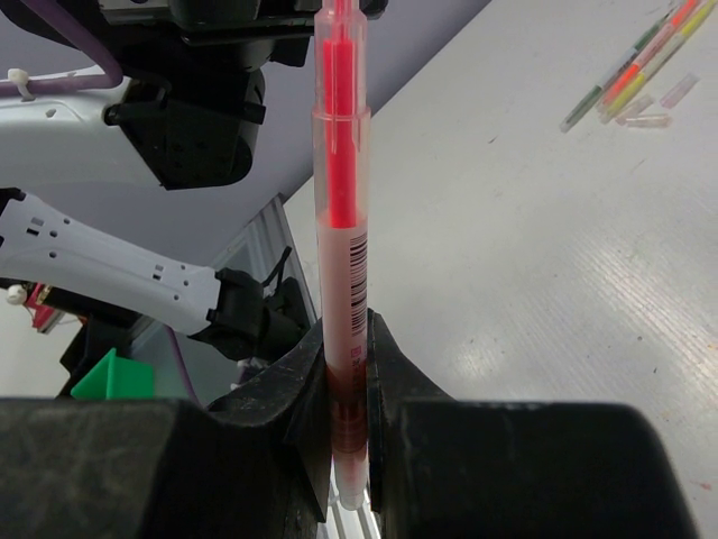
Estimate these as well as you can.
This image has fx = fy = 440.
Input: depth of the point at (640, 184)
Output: 15.3 inches
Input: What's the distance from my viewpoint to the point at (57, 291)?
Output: 33.2 inches
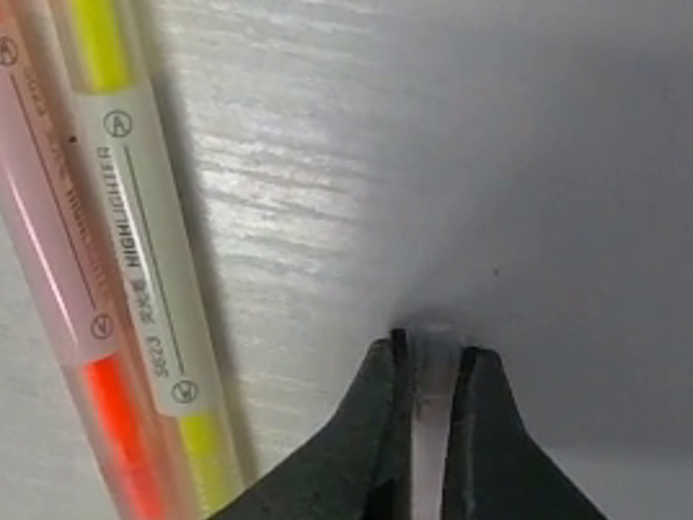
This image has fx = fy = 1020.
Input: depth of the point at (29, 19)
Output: 5.5 inches
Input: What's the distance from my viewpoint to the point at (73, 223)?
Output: 5.9 inches
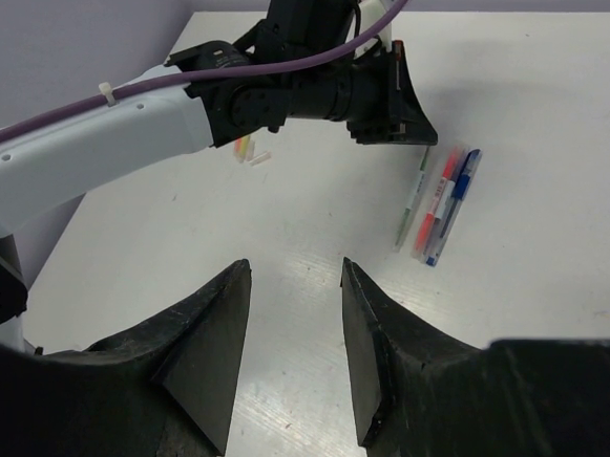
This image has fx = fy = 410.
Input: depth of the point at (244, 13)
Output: 30.6 inches
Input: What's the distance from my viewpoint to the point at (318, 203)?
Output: 21.7 inches
